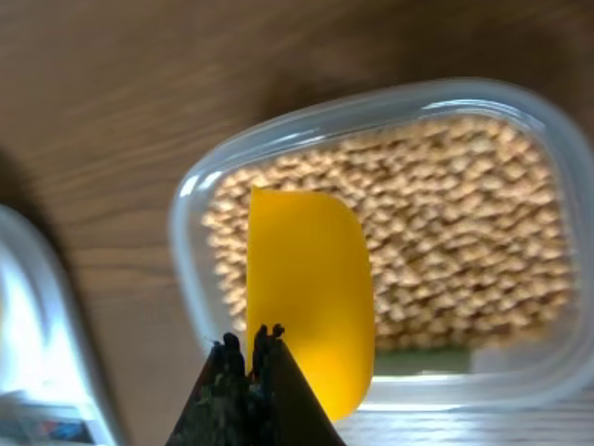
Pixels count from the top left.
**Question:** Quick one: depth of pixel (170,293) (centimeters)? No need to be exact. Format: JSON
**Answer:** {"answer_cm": 33}

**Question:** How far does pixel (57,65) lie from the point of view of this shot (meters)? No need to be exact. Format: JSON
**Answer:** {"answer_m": 0.31}

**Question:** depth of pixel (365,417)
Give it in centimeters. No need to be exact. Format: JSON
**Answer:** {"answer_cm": 30}

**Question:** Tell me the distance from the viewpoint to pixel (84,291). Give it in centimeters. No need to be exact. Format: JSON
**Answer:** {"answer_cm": 35}

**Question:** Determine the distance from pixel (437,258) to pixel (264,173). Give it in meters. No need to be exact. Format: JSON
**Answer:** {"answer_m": 0.08}

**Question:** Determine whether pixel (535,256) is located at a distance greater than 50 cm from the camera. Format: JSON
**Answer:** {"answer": false}

